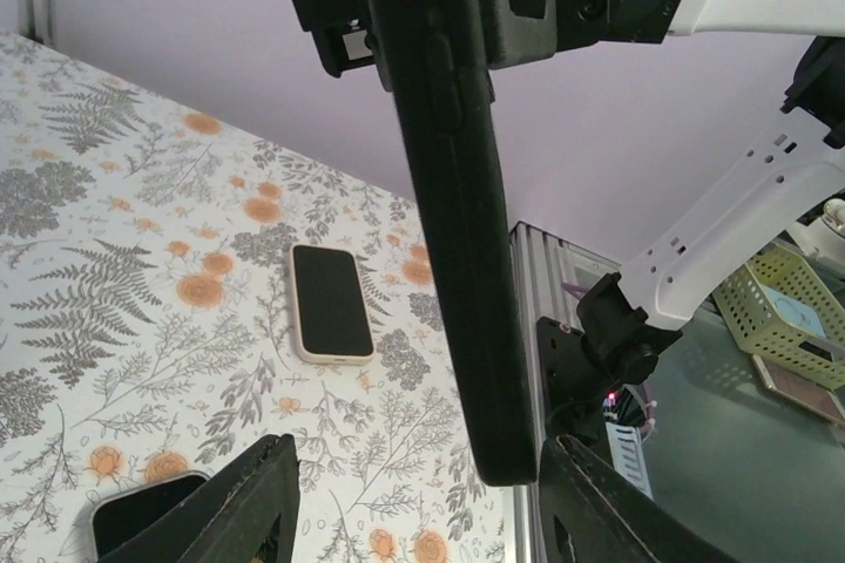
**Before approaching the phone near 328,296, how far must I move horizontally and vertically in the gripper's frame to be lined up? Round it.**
It's 9 cm left and 16 cm down in the gripper's frame.

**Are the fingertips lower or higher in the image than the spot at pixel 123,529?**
The fingertips are higher in the image.

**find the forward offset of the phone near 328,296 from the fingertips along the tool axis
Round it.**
Approx. 39 cm.

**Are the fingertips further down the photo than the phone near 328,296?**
Yes.

